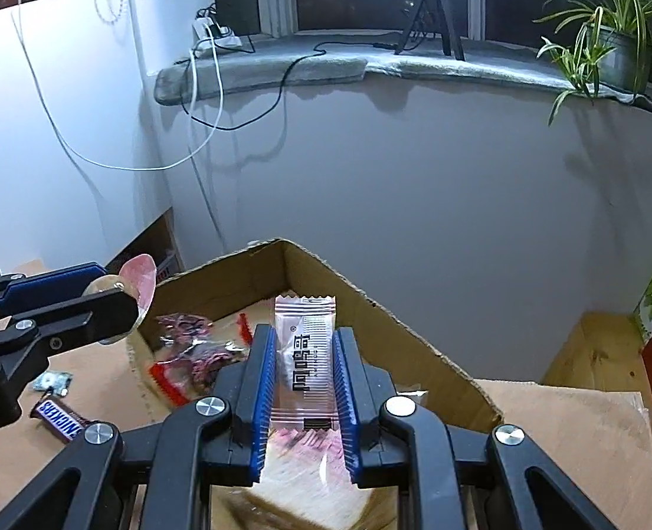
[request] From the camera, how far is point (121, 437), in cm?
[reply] 6.5 cm.
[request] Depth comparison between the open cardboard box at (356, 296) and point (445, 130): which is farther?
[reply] Point (445, 130).
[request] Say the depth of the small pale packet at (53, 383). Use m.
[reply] 0.262 m.
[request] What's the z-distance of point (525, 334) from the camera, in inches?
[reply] 28.4 in.
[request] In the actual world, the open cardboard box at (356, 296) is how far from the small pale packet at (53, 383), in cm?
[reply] 29.7 cm.
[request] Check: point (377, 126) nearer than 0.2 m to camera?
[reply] No.
